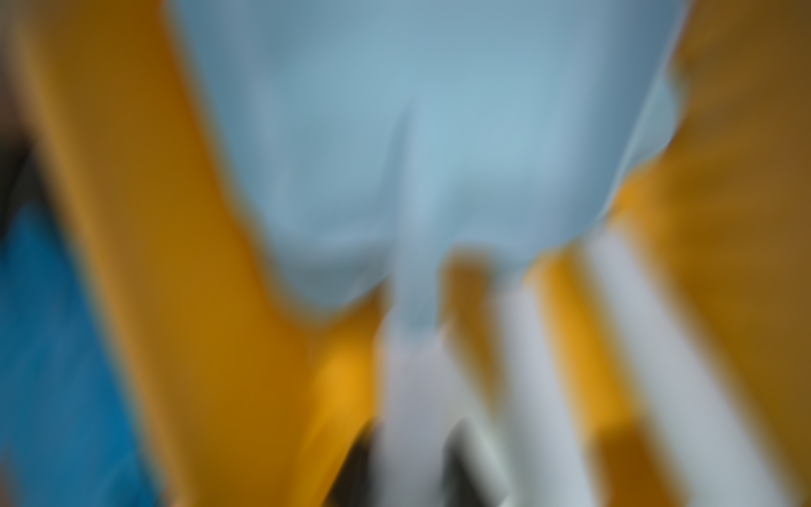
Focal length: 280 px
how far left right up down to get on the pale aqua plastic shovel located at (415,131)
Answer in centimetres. 0.2 cm right and 8.6 cm up
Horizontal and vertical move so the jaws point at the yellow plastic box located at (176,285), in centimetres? 5.5 cm left and 5.5 cm up
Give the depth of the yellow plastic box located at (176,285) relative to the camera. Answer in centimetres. Approx. 6.8 cm
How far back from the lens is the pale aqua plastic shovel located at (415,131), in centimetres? Approx. 5.7 cm
